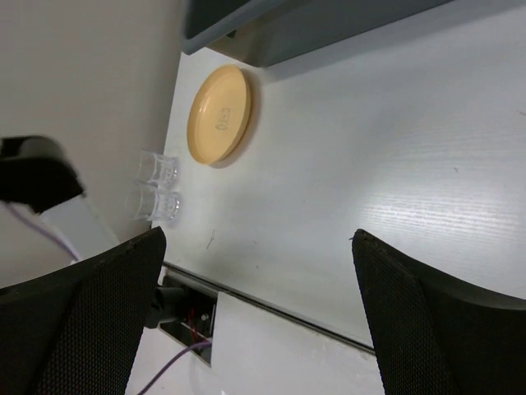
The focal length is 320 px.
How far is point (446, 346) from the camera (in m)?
0.070
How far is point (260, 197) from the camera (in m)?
0.527
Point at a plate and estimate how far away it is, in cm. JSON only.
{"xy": [219, 111], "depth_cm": 64.8}
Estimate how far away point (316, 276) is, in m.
0.424
